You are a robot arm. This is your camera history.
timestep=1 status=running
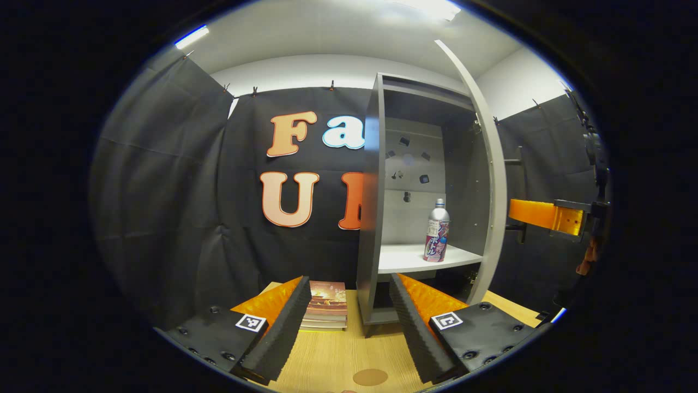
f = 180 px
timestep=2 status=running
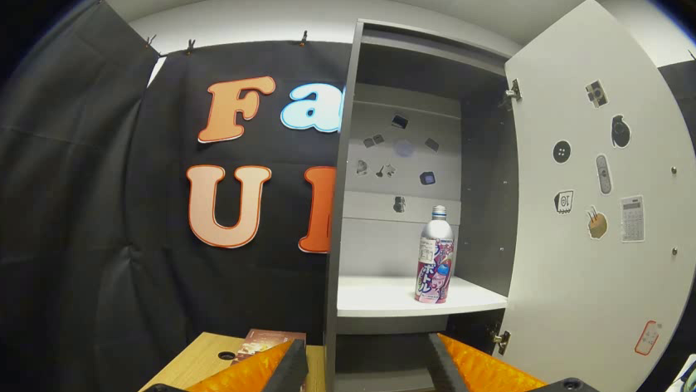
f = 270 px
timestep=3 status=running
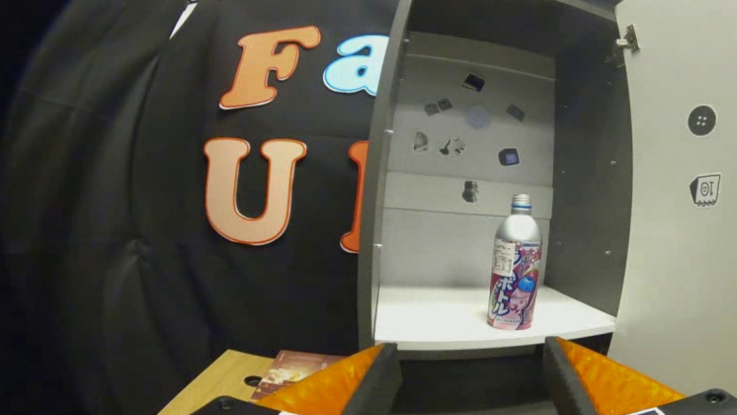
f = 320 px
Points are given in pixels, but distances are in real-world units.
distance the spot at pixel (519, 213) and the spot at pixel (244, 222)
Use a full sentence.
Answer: The spot at pixel (244, 222) lies at a distance from the spot at pixel (519, 213) of about 68.7 cm.
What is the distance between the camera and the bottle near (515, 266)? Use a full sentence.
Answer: The picture puts the bottle near (515, 266) at a depth of 35.6 cm.
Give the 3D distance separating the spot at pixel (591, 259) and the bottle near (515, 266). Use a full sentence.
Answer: The actual distance between the spot at pixel (591, 259) and the bottle near (515, 266) is close to 18.6 cm.
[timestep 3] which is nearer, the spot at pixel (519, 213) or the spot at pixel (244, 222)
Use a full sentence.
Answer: The spot at pixel (519, 213) and the spot at pixel (244, 222) differ in depth, and the closer of them is the spot at pixel (519, 213).
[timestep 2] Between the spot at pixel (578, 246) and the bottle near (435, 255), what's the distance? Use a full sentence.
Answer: A string stretched from the spot at pixel (578, 246) to the bottle near (435, 255) would measure 25.4 cm.
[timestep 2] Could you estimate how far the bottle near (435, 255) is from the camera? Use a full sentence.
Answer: Along the camera's viewing axis, the bottle near (435, 255) is 44.6 cm out.
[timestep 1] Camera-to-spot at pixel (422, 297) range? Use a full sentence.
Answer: The spot at pixel (422, 297) appears at a camera distance of 9.9 cm.
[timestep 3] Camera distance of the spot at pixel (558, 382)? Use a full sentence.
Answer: The distance between the lens and the spot at pixel (558, 382) is 9.5 cm.
